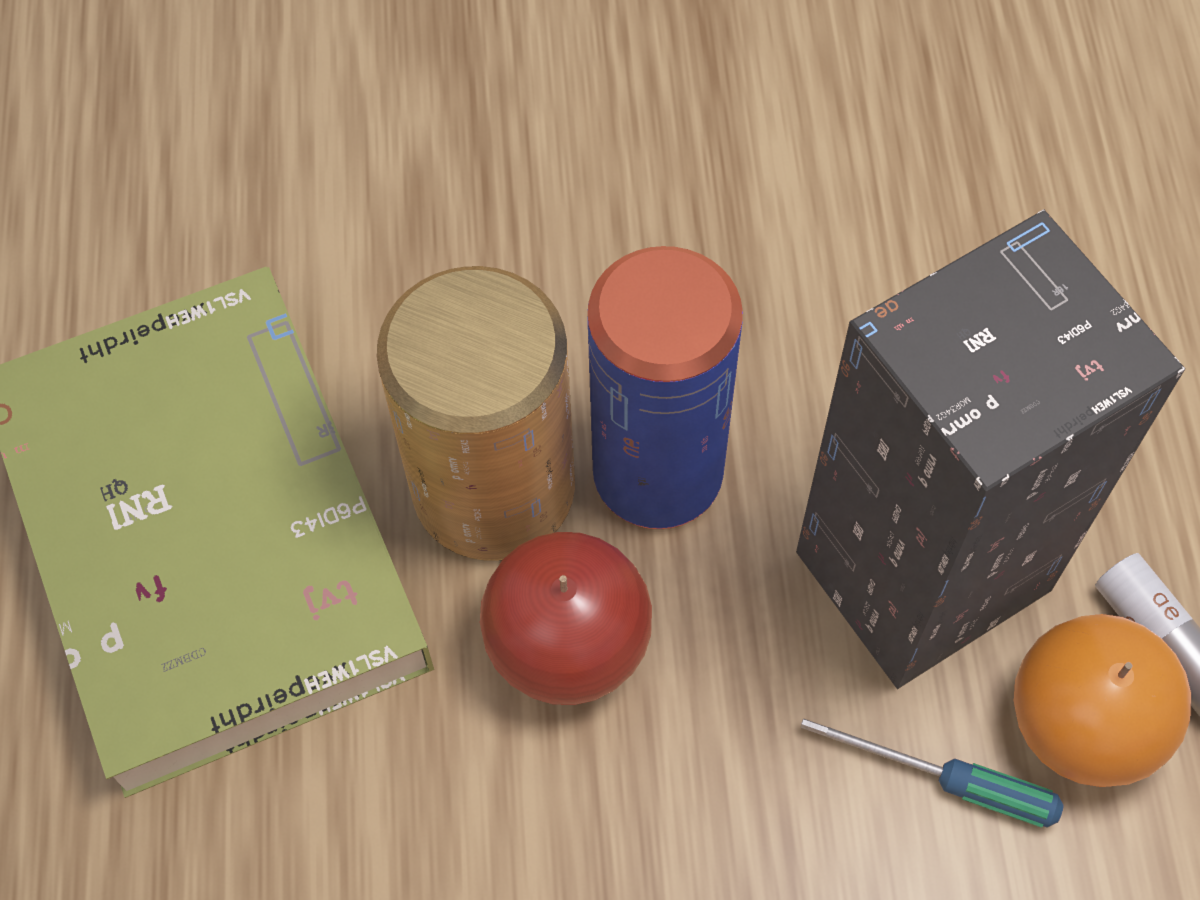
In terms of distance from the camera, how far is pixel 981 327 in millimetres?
537

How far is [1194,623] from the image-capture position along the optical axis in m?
0.672

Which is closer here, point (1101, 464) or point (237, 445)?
point (1101, 464)

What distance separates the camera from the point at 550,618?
0.633 meters

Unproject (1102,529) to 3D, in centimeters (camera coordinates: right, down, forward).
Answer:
(20.1, 3.2, 70.8)

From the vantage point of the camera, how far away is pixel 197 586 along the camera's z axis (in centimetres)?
67.3

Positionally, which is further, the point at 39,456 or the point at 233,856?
the point at 39,456

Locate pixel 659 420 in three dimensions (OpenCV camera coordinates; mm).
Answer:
(21, -10, 619)

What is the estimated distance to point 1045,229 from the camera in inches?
21.73

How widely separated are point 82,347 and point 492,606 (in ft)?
0.690

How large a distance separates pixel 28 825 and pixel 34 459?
141 mm

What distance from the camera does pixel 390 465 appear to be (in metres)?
0.724

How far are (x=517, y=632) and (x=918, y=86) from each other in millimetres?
335

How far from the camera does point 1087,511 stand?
615 mm

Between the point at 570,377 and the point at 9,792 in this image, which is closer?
the point at 9,792

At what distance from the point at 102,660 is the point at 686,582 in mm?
225

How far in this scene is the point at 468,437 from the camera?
0.602 m
